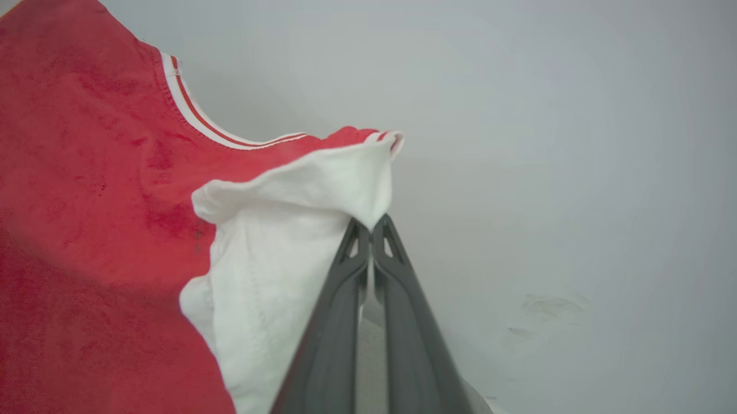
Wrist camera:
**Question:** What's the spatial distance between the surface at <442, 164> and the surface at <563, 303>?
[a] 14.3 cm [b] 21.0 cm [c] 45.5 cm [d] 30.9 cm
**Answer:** d

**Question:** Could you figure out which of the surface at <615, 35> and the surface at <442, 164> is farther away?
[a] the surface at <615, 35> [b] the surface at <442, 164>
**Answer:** b

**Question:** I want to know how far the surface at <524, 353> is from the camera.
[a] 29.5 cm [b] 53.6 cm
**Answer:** b

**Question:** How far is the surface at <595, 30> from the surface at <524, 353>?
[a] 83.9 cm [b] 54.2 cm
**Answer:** b

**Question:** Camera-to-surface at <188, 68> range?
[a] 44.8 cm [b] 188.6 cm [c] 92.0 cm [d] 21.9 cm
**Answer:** a

